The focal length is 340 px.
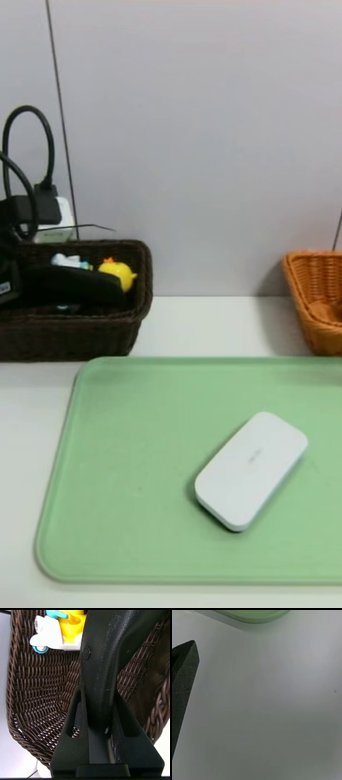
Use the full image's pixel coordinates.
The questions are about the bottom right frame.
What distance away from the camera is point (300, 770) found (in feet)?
0.706

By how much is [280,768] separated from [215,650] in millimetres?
92

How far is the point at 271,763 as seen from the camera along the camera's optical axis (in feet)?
0.713

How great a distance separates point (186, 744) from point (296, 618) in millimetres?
114

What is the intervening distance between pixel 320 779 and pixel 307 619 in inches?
4.37

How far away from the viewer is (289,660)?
0.232 metres

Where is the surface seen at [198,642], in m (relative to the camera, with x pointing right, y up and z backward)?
(-0.040, 0.037, -0.239)

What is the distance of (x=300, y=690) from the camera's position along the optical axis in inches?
8.92

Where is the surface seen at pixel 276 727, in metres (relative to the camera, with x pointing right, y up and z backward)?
(0.013, -0.021, -0.222)

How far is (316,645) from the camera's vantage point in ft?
0.765

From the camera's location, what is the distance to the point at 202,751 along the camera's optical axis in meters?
0.222

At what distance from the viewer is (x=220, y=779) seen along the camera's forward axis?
0.217m

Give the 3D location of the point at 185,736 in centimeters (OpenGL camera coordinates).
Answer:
(-4.5, -2.6, -22.5)

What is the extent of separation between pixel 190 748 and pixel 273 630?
97 mm

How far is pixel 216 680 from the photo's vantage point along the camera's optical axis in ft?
0.761

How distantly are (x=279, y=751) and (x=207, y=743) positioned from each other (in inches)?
1.83

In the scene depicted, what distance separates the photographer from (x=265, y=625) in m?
0.239

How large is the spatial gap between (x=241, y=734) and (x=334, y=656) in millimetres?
83
